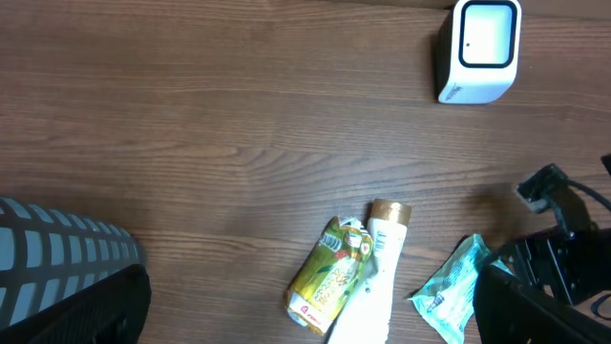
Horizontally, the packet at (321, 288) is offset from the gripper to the right.
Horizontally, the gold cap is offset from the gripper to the right.
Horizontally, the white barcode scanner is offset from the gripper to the right.
